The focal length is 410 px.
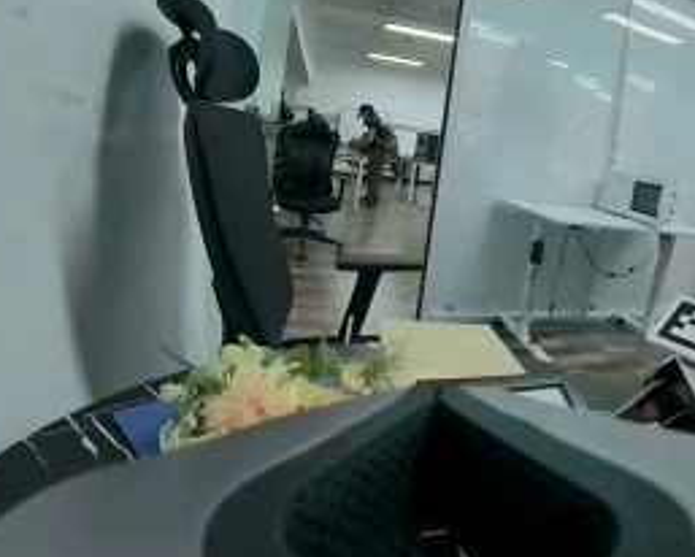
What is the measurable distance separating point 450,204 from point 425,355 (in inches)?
70.13

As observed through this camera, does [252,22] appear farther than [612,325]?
No

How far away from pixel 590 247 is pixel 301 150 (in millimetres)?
2336

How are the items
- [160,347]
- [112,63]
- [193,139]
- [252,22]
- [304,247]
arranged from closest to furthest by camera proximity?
[193,139] < [112,63] < [160,347] < [252,22] < [304,247]

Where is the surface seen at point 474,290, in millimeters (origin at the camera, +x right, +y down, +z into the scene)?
(723, 84, 2287)

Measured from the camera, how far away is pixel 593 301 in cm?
239.8

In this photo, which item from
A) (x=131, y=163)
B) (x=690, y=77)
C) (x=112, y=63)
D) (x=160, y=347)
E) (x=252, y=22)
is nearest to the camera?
(x=112, y=63)

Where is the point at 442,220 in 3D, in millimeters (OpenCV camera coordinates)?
(502, -306, 2128)

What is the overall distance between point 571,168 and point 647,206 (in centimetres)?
54.7

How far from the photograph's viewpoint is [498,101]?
6.313ft

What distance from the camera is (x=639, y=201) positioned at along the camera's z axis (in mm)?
1731

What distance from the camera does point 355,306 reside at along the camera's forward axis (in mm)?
1140

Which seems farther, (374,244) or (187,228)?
(374,244)

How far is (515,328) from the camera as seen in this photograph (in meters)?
2.135

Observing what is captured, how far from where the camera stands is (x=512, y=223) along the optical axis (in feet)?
7.098

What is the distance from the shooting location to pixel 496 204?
2120mm

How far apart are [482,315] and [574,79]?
1500mm

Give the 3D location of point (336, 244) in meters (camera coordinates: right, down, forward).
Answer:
(-0.094, -0.279, 3.441)

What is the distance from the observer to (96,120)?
550mm

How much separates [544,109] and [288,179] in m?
2.110

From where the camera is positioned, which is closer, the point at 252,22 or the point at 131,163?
the point at 131,163

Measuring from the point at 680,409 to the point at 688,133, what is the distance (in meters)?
2.887

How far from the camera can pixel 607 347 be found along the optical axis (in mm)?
2062
